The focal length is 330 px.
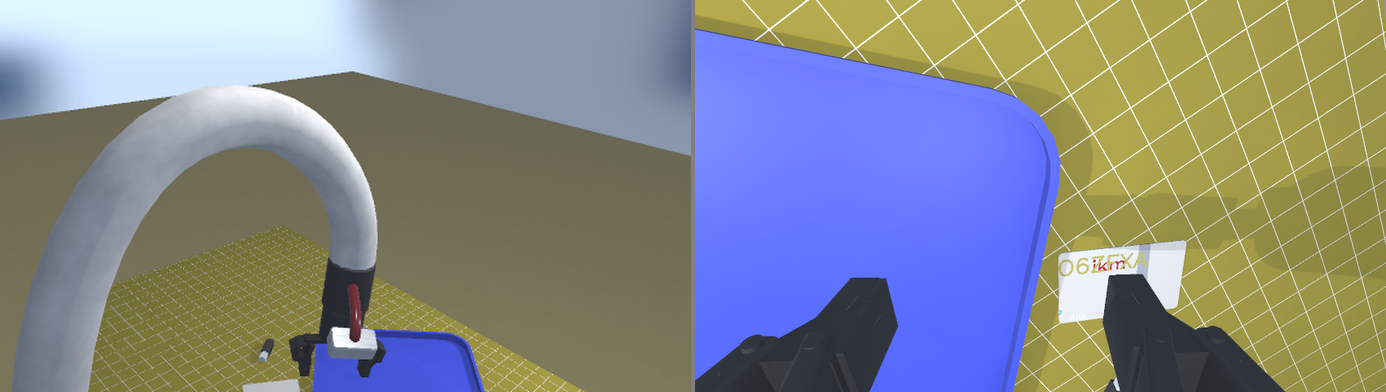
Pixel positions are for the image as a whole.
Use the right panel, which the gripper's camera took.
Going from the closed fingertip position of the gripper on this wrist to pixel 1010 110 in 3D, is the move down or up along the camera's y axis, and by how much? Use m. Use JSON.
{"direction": "up", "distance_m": 0.080}

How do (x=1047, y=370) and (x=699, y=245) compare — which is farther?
(x=1047, y=370)

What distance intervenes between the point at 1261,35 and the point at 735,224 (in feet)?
0.953

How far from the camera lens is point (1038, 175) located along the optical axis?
181mm

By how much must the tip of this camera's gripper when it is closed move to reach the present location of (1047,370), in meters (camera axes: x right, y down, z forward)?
(0.018, 0.088, 0.120)

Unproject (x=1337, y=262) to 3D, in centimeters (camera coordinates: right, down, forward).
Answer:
(22.2, 5.0, 24.5)

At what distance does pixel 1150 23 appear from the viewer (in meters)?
0.167

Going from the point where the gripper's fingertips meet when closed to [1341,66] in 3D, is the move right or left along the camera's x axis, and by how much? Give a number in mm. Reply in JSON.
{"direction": "right", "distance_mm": 190}

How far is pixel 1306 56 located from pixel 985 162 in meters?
0.191

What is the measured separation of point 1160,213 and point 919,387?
0.195 meters

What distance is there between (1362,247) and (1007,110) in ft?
0.916

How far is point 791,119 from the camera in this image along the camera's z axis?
153mm

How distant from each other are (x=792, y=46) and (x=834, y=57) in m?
0.028

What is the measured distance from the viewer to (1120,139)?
185mm

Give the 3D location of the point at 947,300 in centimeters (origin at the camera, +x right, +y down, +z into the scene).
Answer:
(-5.7, 6.3, 19.9)

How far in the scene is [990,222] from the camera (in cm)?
18.6

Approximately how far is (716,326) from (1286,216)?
354mm

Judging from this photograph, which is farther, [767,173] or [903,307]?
[903,307]

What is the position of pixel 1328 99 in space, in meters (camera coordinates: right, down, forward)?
(0.173, -0.058, 0.197)

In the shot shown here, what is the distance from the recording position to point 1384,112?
0.207 metres

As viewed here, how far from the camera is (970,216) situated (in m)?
0.183

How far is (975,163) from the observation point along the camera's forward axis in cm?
17.3

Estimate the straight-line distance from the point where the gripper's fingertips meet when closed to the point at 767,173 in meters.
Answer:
0.135

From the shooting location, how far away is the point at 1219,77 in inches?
7.16

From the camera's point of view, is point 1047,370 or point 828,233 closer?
point 828,233
